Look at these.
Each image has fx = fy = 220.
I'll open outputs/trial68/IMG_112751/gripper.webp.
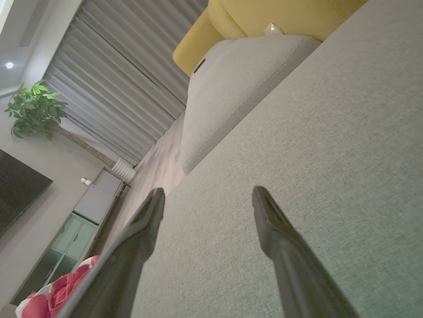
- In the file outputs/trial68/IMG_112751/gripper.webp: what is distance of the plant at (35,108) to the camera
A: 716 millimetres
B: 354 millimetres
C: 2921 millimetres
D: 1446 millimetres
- C: 2921 millimetres
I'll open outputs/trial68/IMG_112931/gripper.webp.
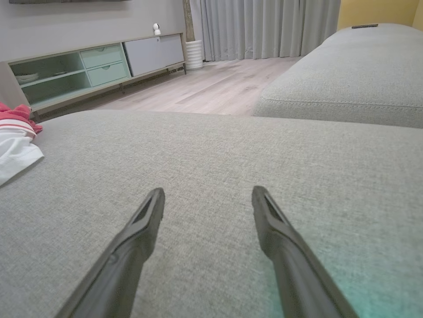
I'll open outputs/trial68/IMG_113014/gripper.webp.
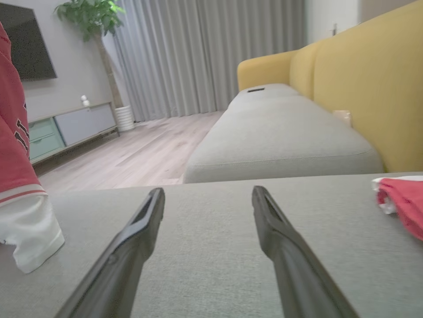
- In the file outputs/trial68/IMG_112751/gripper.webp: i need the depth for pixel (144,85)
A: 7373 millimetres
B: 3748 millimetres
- B: 3748 millimetres
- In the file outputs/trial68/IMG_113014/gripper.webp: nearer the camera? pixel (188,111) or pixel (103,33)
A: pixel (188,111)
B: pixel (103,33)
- B: pixel (103,33)
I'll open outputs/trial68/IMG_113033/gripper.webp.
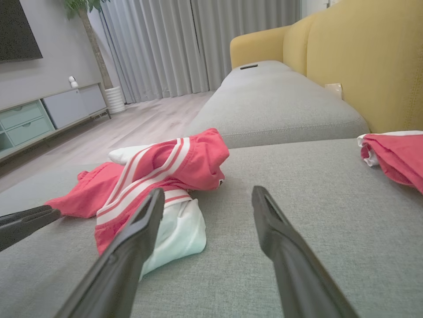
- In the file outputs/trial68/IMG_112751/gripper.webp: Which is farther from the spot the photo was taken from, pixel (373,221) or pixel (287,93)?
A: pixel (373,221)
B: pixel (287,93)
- B: pixel (287,93)
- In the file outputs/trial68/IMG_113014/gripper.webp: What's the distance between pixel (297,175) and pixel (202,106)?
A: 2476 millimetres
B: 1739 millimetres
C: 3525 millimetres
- C: 3525 millimetres
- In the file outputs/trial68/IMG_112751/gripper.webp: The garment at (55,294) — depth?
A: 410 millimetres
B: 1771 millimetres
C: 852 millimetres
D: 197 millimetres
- A: 410 millimetres
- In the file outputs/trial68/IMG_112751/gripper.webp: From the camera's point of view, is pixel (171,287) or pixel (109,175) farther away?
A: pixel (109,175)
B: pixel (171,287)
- A: pixel (109,175)
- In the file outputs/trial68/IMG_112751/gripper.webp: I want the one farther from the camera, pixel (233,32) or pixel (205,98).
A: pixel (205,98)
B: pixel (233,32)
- B: pixel (233,32)
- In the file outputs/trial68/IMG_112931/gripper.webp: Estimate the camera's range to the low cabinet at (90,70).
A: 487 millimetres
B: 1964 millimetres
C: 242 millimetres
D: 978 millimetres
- B: 1964 millimetres
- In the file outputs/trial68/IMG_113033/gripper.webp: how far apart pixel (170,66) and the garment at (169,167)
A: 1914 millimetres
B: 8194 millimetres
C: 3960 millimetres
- C: 3960 millimetres
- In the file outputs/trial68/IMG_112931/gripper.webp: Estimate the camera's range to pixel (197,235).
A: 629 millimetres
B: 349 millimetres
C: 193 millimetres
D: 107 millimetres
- D: 107 millimetres
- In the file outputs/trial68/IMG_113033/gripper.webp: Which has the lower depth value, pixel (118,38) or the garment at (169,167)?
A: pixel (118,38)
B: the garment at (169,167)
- B: the garment at (169,167)
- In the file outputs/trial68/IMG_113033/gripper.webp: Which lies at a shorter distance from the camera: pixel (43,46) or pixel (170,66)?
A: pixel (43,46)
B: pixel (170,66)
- A: pixel (43,46)
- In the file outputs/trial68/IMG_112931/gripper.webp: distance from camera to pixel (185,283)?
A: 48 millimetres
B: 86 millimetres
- B: 86 millimetres
